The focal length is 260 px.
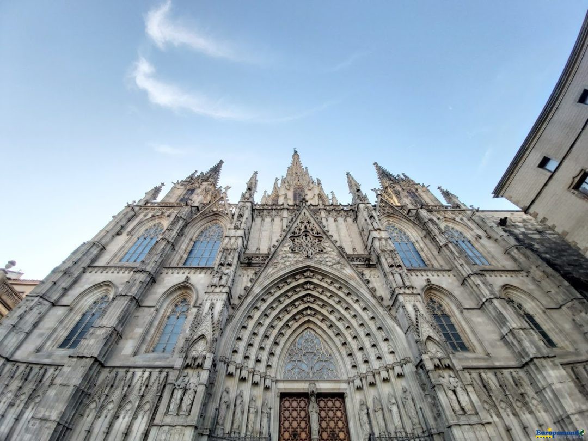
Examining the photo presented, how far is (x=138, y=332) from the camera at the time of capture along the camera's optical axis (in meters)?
11.3

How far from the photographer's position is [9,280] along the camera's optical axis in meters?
21.3

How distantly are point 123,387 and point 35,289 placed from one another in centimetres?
748

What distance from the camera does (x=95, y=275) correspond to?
13.9m

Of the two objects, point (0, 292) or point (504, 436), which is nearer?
point (504, 436)

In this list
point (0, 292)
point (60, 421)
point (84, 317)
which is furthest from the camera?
point (0, 292)

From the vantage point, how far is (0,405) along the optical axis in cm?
906

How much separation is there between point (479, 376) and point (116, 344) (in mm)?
14903

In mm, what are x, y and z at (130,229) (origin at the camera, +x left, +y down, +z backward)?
(11208, 615, -17516)

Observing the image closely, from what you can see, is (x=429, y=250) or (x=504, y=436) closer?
(x=504, y=436)

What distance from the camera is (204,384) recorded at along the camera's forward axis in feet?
27.2

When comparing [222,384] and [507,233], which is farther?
[507,233]

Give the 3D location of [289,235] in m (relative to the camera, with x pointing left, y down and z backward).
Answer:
(0.25, 0.91, -15.59)

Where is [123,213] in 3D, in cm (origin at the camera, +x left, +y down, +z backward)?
(1227, -53, -1838)

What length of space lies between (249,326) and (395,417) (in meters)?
6.43

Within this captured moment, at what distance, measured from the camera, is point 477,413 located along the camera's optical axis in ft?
26.2

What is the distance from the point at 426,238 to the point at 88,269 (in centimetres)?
2082

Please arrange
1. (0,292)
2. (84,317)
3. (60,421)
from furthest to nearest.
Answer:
(0,292)
(84,317)
(60,421)

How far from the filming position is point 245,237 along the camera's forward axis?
15.5 metres

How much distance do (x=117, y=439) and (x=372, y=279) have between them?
1195cm

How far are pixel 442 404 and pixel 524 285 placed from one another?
10.1 metres

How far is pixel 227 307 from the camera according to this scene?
11.0 metres

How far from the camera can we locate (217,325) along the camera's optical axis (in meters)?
9.85
